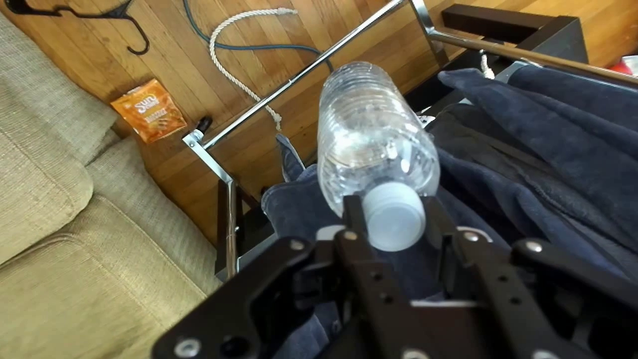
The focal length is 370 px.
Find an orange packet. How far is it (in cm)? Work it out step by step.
Location: (145, 106)
Endpoints: (134, 89), (163, 137)
Apparent span = sqrt((163 - 134)**2 + (137 - 89)**2) = 56 px
Real span ~ 14.9 cm
Depth = focal length * real span / apparent span = 370 * 14.9 / 56 = 98.4 cm
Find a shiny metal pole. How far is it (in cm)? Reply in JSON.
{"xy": [357, 31], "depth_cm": 96.4}
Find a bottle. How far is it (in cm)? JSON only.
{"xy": [377, 165], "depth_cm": 18.0}
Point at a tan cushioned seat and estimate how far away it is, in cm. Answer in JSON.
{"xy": [96, 292], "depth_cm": 71.6}
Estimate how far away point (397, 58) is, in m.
1.115
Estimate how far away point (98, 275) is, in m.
0.704
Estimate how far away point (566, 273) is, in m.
0.106
